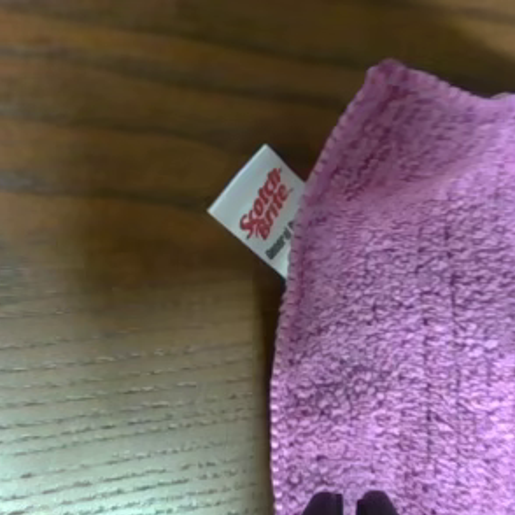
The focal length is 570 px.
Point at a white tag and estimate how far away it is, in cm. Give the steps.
Position in the image: (253, 209)
Opposite edges: (245, 242), (301, 178)
Apparent size = sqrt((301 - 245)^2 + (242 - 178)^2) = 85 px
True size: about 2.0 cm
Distance from the camera = focal length * true size / apparent size = 570 * 2.0 / 85 = 13.4 cm
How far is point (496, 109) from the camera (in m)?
0.141
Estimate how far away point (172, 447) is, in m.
0.136
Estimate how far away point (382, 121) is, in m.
0.136
